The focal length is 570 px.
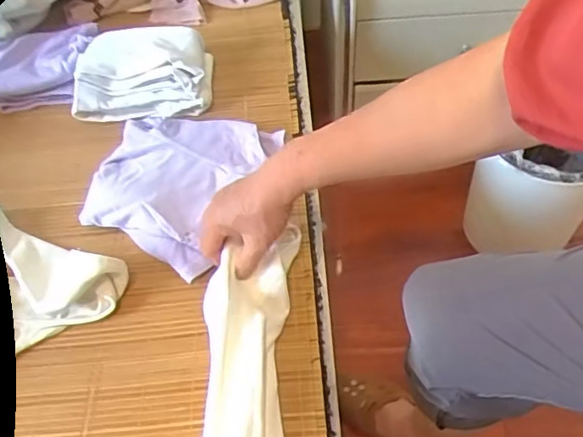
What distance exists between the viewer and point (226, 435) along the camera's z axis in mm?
485

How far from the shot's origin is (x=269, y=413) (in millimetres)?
508

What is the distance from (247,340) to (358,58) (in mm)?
692

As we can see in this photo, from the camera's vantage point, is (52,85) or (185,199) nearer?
(185,199)

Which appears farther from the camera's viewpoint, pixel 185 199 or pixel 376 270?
pixel 376 270

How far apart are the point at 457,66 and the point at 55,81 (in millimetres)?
627

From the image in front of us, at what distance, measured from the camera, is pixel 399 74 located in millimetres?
1103

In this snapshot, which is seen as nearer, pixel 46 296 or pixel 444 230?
pixel 46 296

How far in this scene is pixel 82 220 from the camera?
2.170 feet

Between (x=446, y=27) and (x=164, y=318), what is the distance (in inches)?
29.96

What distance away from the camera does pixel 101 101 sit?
775 mm

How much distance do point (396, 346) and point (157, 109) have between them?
570mm

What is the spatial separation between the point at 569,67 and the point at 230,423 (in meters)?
0.38

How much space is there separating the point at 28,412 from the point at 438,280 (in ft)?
1.36

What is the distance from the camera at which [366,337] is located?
101.2 centimetres

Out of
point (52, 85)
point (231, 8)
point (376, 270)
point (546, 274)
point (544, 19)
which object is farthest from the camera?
point (376, 270)

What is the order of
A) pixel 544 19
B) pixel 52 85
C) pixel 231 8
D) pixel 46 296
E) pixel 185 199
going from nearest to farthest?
pixel 544 19 < pixel 46 296 < pixel 185 199 < pixel 52 85 < pixel 231 8

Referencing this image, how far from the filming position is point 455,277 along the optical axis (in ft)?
1.81

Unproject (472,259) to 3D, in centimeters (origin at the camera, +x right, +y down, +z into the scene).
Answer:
(17.8, 4.0, 55.9)

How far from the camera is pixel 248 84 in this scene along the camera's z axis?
832mm

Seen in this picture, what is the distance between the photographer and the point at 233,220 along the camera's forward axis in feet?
1.66

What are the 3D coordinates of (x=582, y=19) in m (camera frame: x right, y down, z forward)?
(0.162, -0.111, 0.316)

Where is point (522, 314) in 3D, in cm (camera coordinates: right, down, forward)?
(20.4, 8.5, 50.0)
